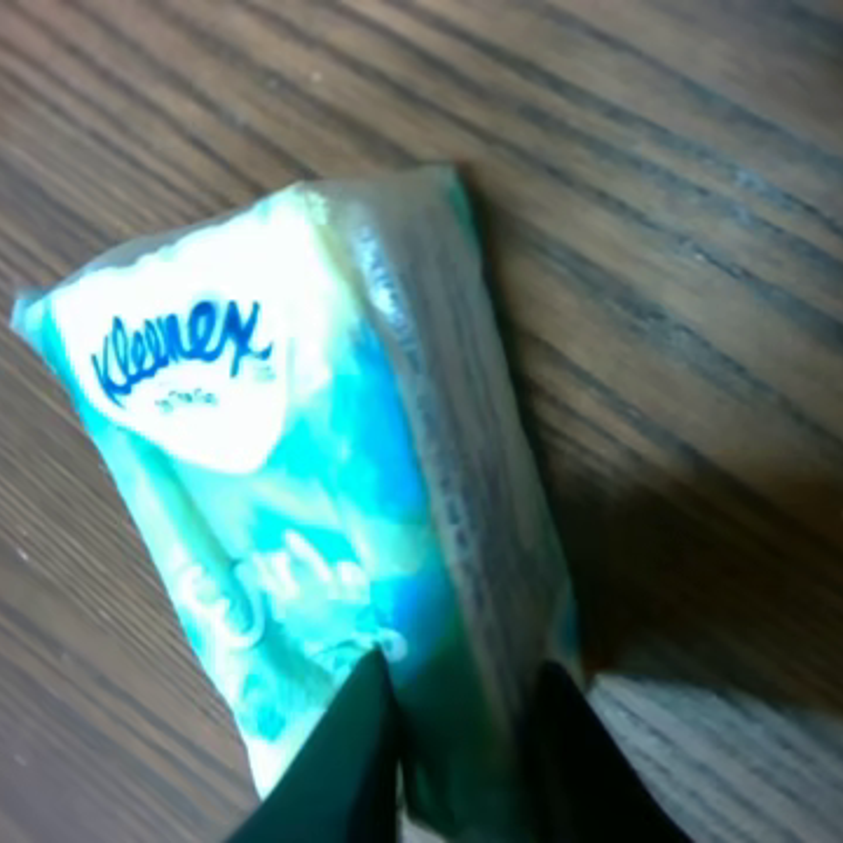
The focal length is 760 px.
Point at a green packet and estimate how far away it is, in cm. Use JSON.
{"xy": [270, 347], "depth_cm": 7.5}
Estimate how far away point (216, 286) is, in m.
0.076
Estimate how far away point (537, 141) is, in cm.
8.1
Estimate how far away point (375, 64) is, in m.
0.086
